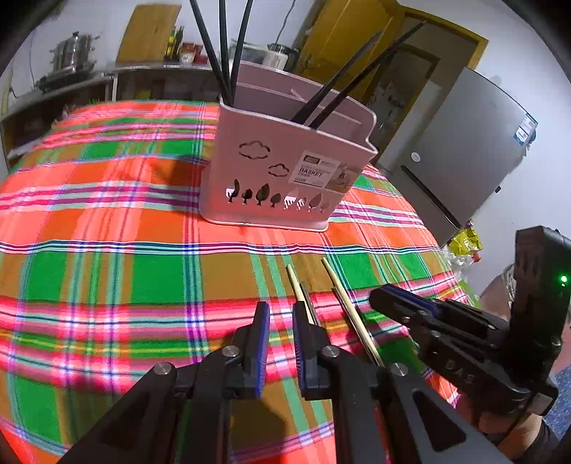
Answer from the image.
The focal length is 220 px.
### the pink utensil basket near 282,171 further than 0.1 m from cam
Return JSON.
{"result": true}

### how far is the plaid tablecloth near 104,251 from the grey fridge near 463,156 in real life
(Unit: metres) No need to be exact. Return JSON.
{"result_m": 1.30}

### Tell me the distance between the camera and the spot at pixel 230,262. (Unit: metres) No need to be exact. Return JSON.
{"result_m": 0.18}

### How far away from the viewer does the spot at pixel 124,244 sit? (Unit: metres) No need to be exact. Return JSON.
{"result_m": 0.15}

### More than 0.06 m between the camera and the plaid tablecloth near 104,251? Return JSON.
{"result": true}

### The spot at pixel 385,101 is how far from the camera? (Unit: metres) No need to be exact. Return JSON.
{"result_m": 3.12}

### I need to know which is nearer the camera, the grey fridge near 463,156 or the spot at pixel 211,146. Return JSON.
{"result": "spot at pixel 211,146"}

